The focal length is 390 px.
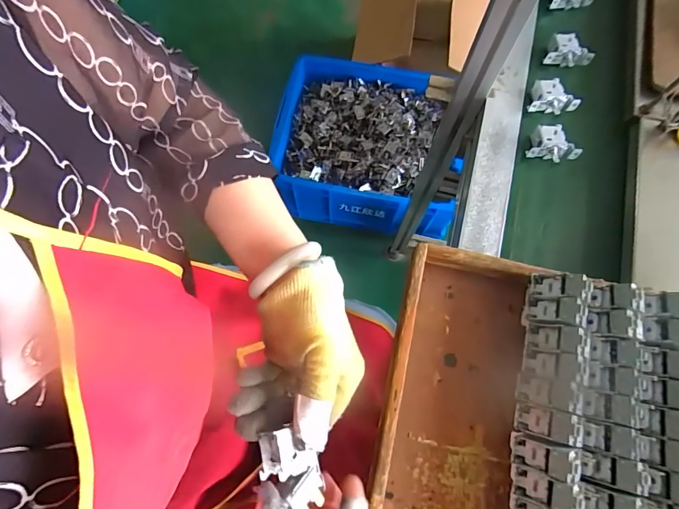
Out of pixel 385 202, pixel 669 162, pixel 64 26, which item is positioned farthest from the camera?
pixel 385 202

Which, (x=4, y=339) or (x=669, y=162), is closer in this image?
(x=4, y=339)

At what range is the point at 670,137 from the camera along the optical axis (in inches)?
19.65

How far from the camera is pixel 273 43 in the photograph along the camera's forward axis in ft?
5.381

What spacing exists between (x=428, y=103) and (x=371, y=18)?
0.772 m

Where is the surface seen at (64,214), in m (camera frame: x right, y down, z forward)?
(-0.128, -0.018, 0.180)

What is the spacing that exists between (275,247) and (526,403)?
0.251 meters

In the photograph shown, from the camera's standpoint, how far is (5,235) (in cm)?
15.1

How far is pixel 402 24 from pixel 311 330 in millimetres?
1735

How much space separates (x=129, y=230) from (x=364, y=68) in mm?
1119

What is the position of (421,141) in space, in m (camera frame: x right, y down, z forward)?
(0.230, -0.320, 1.099)

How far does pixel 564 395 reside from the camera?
31.8cm

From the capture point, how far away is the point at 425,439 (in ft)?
1.203

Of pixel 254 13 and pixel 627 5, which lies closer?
pixel 627 5

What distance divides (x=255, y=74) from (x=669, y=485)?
1.918 m

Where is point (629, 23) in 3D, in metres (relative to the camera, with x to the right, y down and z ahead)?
(0.432, -0.344, 0.579)

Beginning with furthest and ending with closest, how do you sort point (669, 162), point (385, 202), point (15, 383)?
point (385, 202) → point (669, 162) → point (15, 383)

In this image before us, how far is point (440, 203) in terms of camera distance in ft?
3.222

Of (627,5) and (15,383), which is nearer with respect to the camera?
(15,383)

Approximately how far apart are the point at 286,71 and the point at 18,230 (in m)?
1.782

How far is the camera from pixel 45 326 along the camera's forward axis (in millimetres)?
163

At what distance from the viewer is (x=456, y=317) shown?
39.6cm

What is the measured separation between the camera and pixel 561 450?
0.307 meters
